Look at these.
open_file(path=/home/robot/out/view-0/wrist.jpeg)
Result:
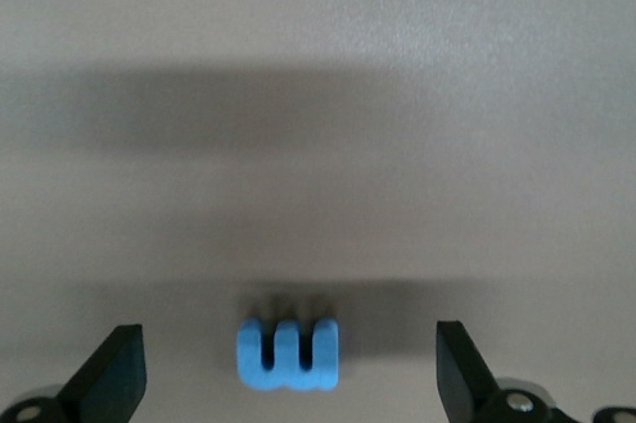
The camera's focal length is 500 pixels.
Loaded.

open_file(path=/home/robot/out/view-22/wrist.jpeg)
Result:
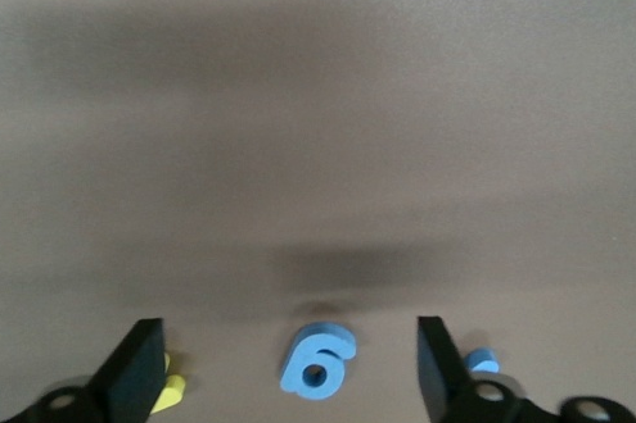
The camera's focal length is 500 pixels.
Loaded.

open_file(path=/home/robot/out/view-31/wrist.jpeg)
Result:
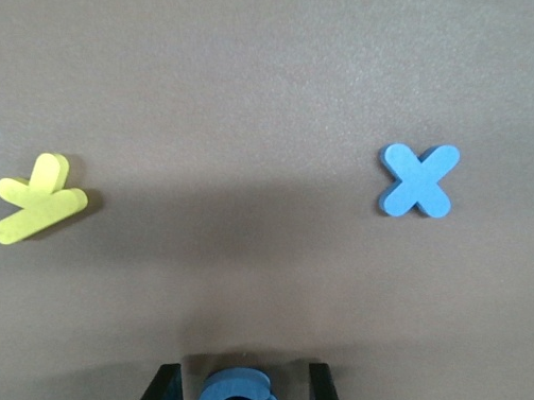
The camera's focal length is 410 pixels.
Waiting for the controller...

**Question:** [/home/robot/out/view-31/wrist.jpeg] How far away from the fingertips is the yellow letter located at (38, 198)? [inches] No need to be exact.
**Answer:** 4

